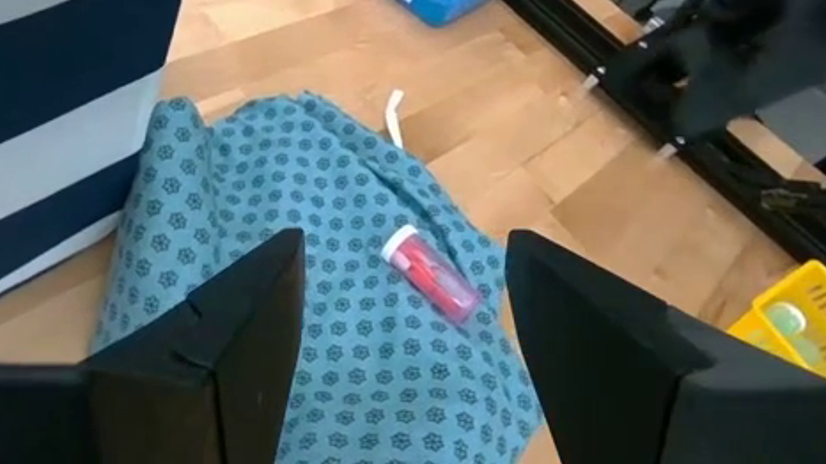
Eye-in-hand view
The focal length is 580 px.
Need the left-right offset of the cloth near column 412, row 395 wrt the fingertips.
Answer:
Taken left-right from the claw, the cloth near column 412, row 395 is located 2.3 cm right.
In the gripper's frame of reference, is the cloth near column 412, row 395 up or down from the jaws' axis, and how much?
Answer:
In the gripper frame, the vertical correction needed to align with the cloth near column 412, row 395 is 17.0 cm down.
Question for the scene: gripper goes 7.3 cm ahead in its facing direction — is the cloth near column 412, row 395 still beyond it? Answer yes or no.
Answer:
Yes.
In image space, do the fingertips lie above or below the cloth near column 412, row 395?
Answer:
In the frame, the fingertips are above the cloth near column 412, row 395.
